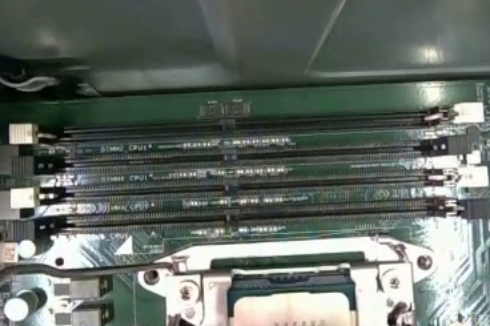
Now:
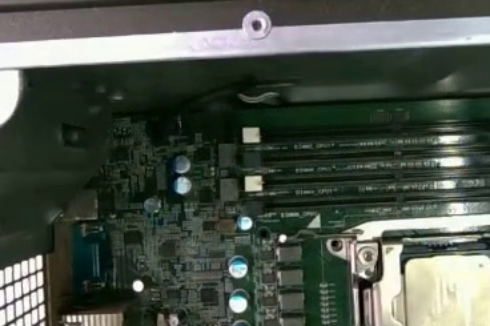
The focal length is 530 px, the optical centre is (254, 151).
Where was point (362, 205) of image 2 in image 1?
[188, 225]
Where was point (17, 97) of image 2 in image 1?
out of view
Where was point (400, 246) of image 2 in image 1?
[227, 281]
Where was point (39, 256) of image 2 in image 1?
out of view
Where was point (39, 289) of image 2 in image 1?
out of view
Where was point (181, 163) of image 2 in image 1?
out of view
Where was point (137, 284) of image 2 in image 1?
out of view
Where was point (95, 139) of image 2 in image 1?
out of view
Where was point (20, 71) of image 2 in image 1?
out of view
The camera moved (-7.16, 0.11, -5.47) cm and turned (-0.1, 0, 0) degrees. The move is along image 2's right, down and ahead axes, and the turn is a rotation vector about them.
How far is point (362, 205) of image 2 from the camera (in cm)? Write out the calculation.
In image 1: (188, 225)
Lens distortion: small
With the camera's turn undone = (188, 225) rotated by (0.1, 0, 0) degrees = (188, 224)
Disparity in x = 188 - 362 = -174 px
Pixels from centre = 188 - 254 = -66 px
Depth = (focal length · move right - pixels from centre · move ahead) / disparity = (530 · (-7.16) - (-66) · (-5.47)) / (-174) = (-3794.8 - 361.02) / (-174) = -4155.82 / (-174) = 23.9 cm
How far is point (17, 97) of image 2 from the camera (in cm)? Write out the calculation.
In image 1: out of view, so can't triangulate
Depth ≈ 9.3 cm
